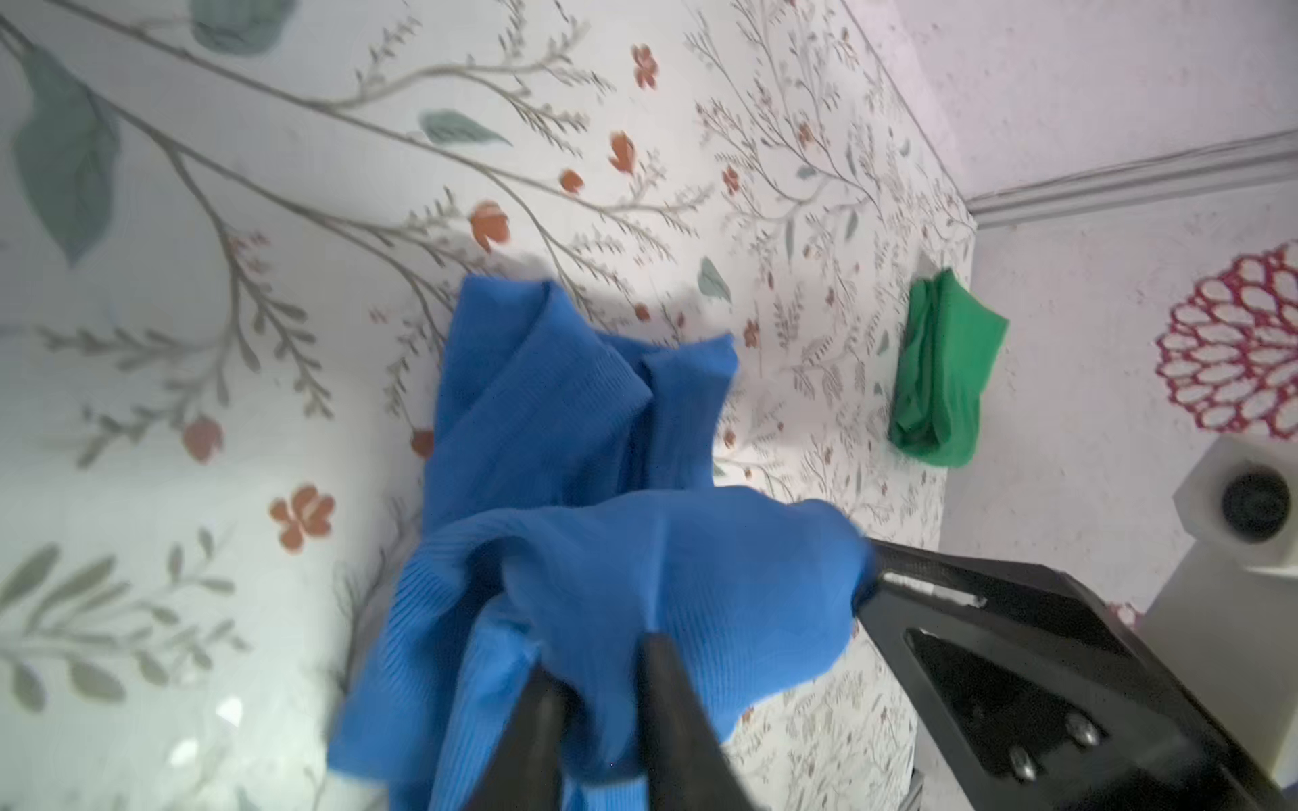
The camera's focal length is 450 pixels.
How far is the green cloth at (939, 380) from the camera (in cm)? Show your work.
Real span ~ 16.2 cm
Opposite edges: (918, 459), (964, 289)
Span in the image = sqrt((964 - 918)**2 + (459 - 289)**2) = 176 px
Depth = focal length * real span / span in the image = 450 * 16.2 / 176 = 41.4 cm
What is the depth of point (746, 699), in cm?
10.9
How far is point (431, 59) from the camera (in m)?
0.146
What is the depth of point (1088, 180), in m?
0.545
